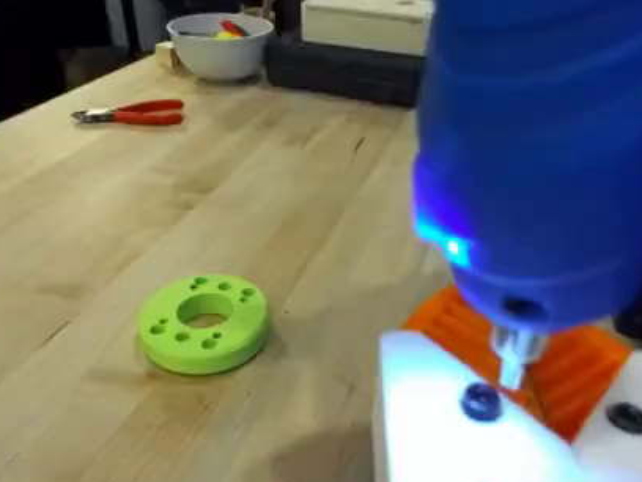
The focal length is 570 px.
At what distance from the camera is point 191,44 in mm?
812

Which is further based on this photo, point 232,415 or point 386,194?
point 386,194

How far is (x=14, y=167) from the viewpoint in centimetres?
62.3

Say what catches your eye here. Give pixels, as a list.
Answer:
- white holder (515,446)
- screw (482,400)

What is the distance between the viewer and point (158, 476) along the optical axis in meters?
0.315

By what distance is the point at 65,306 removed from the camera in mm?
434

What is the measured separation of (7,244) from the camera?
50.1 centimetres

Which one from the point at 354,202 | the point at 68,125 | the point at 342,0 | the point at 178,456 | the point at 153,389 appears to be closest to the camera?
the point at 178,456

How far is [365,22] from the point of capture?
2.616ft

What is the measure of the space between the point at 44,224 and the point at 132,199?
0.264 ft

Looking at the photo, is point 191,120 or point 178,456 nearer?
point 178,456

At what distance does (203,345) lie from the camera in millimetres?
375

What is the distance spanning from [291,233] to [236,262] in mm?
63

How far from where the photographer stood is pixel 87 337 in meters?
0.406

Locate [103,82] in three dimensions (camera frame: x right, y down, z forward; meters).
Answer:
(-0.314, -0.228, 0.857)

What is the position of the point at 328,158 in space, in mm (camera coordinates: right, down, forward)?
(9, -94, 659)

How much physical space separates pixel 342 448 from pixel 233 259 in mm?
208
